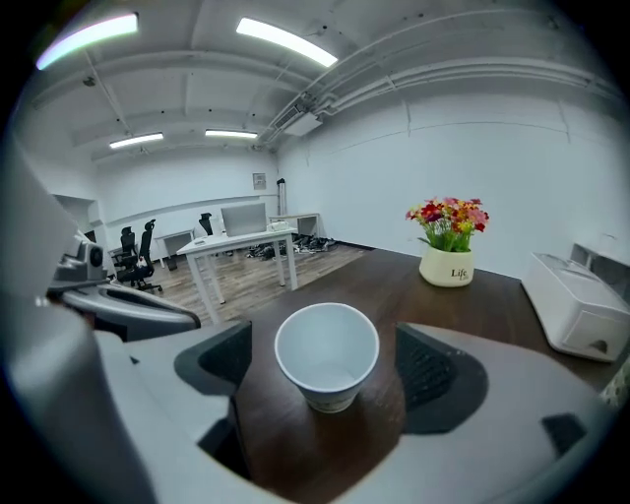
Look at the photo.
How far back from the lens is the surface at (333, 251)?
2.970 m

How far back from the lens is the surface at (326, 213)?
3.514 m

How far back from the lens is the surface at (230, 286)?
1.761 m

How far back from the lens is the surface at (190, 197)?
3.102 m

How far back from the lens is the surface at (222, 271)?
2.254 m

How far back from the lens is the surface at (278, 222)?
1.145 m

